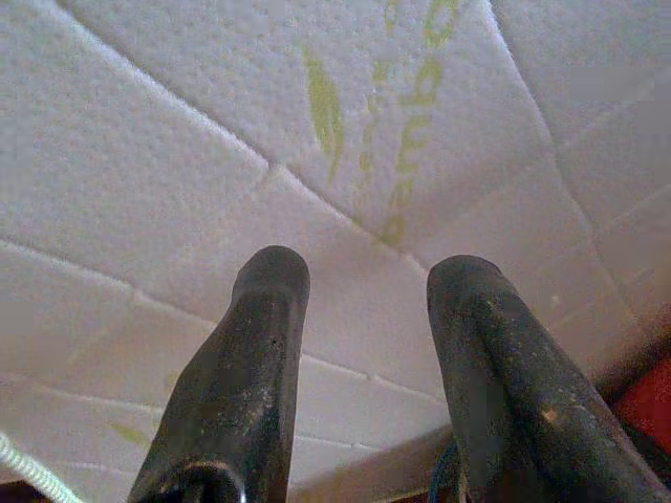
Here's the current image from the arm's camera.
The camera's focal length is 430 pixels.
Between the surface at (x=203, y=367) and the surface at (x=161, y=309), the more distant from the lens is the surface at (x=161, y=309).
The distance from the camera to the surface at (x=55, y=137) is 159 mm.
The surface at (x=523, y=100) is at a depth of 196 mm.
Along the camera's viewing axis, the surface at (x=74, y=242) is 194 mm out.
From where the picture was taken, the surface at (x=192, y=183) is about 187 mm away.
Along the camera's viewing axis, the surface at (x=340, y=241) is 234 mm out.
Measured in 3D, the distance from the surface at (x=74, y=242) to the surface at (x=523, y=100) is 217 mm.
